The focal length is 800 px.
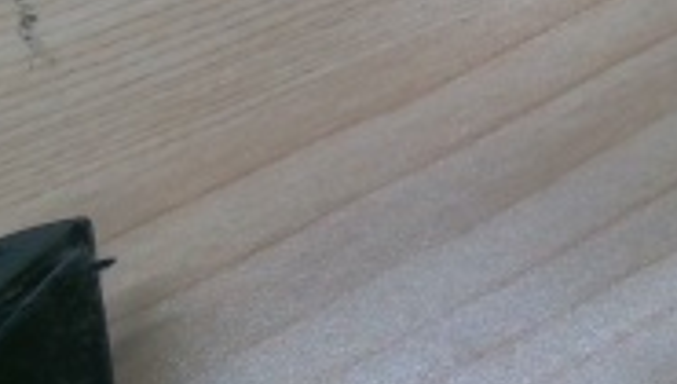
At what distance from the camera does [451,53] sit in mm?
118

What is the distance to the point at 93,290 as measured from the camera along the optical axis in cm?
8.4

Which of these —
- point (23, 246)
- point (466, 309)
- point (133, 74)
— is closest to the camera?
point (23, 246)

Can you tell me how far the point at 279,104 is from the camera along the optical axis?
0.116 metres

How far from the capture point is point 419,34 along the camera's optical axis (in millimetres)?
120

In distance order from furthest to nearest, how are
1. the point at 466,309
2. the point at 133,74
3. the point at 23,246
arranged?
the point at 133,74 → the point at 466,309 → the point at 23,246

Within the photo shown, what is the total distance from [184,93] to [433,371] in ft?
0.178

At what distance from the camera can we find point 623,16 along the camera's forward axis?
118 mm

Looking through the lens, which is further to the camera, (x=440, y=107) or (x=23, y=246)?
(x=440, y=107)

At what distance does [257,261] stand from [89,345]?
28 mm

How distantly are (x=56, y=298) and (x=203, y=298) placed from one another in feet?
0.093

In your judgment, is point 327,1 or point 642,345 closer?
point 642,345

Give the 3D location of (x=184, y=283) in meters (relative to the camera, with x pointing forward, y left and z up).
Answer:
(0.104, 0.020, -0.012)

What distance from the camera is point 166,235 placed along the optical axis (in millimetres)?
108

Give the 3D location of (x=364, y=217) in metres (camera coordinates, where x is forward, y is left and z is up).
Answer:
(0.107, -0.004, -0.003)

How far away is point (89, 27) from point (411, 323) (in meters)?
0.068

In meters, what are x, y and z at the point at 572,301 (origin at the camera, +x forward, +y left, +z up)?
(0.098, -0.030, -0.014)

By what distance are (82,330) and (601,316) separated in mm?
61

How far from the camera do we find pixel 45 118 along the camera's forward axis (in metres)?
0.118

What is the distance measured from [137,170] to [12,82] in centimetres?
2.6

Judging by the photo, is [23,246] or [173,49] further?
[173,49]

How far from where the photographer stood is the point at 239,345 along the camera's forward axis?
0.100m

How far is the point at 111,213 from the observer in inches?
4.34
